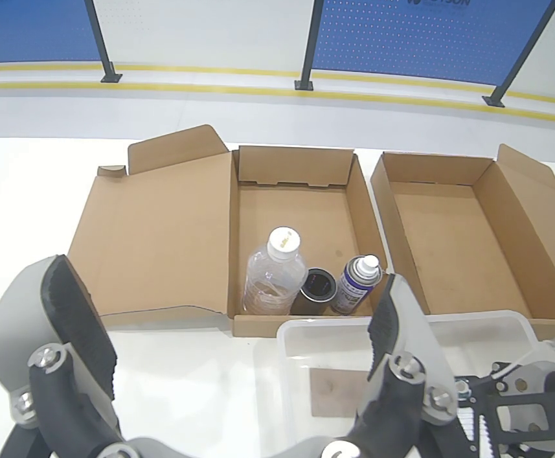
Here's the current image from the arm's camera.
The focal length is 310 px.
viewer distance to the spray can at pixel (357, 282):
387 millimetres
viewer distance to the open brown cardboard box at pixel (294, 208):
572 millimetres
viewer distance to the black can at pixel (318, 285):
418 millimetres
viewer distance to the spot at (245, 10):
2090 millimetres
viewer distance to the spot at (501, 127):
2378 millimetres
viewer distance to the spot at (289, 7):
2101 millimetres
